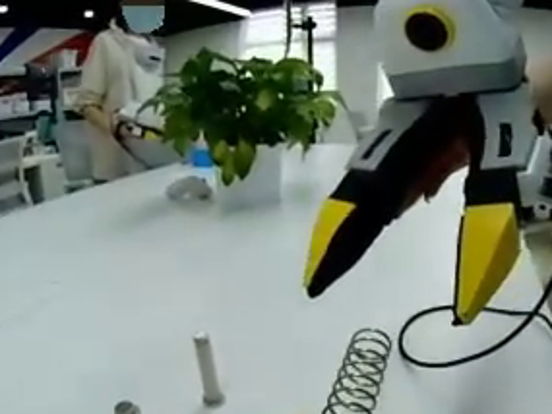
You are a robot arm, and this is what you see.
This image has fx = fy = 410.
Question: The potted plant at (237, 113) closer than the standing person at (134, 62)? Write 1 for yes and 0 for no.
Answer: 1

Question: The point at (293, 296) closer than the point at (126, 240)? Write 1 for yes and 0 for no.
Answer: 1

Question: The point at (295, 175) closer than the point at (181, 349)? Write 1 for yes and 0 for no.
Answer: 0

